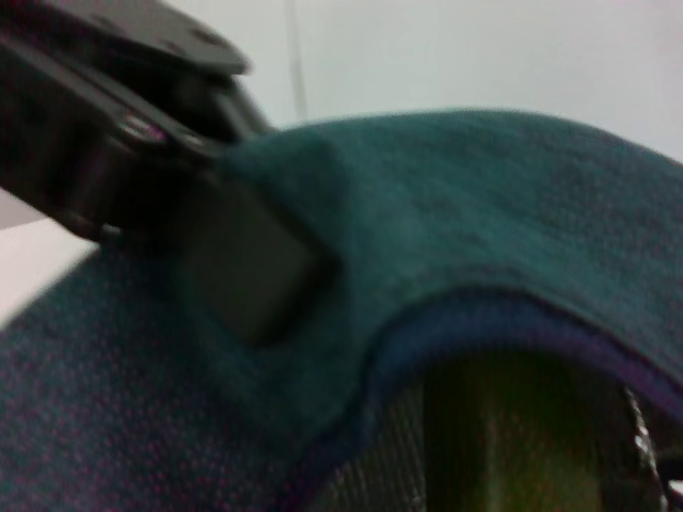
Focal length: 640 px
the spot at pixel [424, 19] camera depth (inches) = 15.4
the spot at pixel [40, 236] camera depth (inches) = 25.0
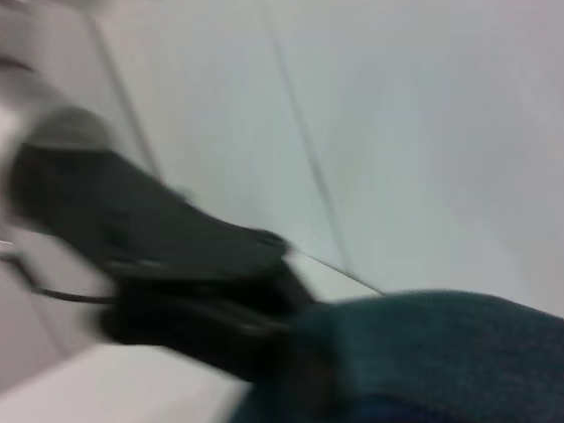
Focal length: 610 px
the spot at pixel [545, 90] camera depth (inches) = 14.2
the spot at pixel [49, 319] camera depth (inches) = 54.5
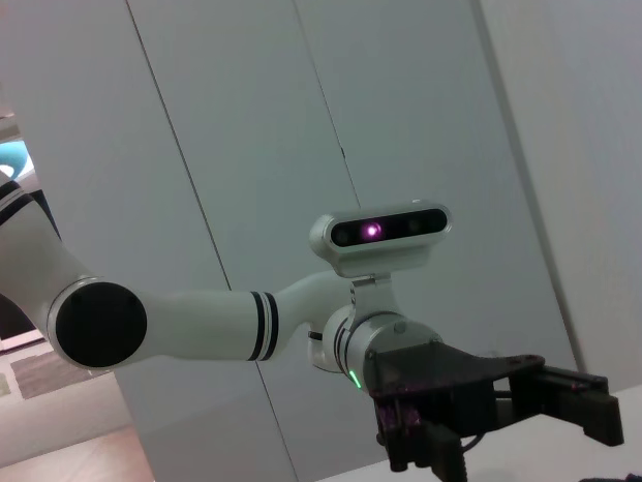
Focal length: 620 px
the spot at pixel [48, 439] camera depth (inches) = 151.5
the spot at pixel [455, 313] camera depth (inches) = 61.8
